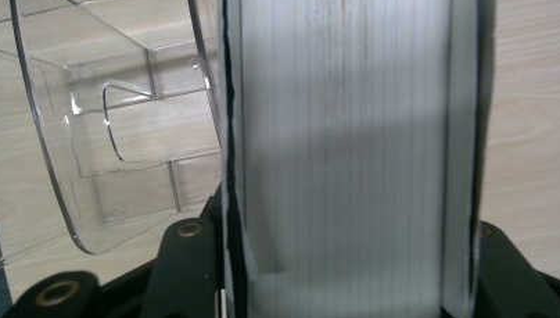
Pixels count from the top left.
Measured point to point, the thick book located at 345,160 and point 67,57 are 0.287 m apart.
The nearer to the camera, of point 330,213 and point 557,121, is point 330,213.
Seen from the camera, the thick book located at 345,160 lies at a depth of 0.061 m.
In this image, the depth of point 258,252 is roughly 0.065 m.
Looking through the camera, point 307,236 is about 0.063 m away.
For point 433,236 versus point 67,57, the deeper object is point 67,57.
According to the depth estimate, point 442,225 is 0.061 m from the camera.
